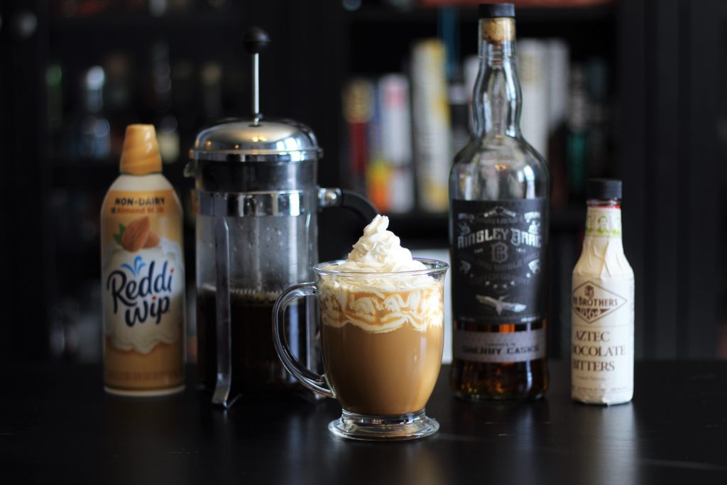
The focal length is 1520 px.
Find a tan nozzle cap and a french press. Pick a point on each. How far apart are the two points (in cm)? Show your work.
Tan nozzle cap: at (140, 150), depth: about 112.6 cm
French press: at (255, 243), depth: about 110.4 cm
Difference across the image: about 11.1 cm
Depth difference = 112.6 - 110.4 = 2.2 cm
Distance = sqrt(difference across the image^2 + depth difference^2) = sqrt(11.1^2 + 2.2^2) = 11.3 cm
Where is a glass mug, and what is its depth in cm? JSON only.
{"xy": [374, 346], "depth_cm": 99.8}
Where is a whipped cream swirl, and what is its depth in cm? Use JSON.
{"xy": [380, 286], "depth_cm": 99.0}
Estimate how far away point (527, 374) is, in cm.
110.4
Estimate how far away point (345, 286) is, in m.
0.998
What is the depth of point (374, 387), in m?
1.002
